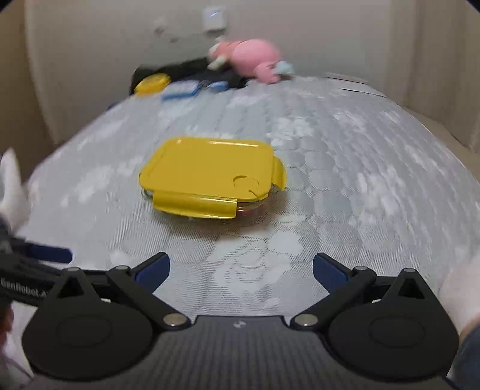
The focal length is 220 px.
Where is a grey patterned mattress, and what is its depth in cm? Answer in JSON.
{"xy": [374, 180], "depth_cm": 40.1}
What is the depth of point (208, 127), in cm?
58.2
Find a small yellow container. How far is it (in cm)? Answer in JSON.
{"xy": [151, 84], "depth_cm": 85.2}
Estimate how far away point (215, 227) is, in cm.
32.4
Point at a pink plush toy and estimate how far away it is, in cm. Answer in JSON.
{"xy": [254, 59], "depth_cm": 93.8}
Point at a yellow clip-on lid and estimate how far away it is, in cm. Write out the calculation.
Location: (210, 174)
Edge pixels: (138, 173), (286, 183)
Size in pixels = √((286 − 138)² + (183 − 173)²) = 148 px
Real size ≈ 22.0 cm
Depth = focal length × real size / size in pixels = 220 × 22.0 / 148 = 32.7 cm
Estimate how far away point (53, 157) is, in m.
0.527
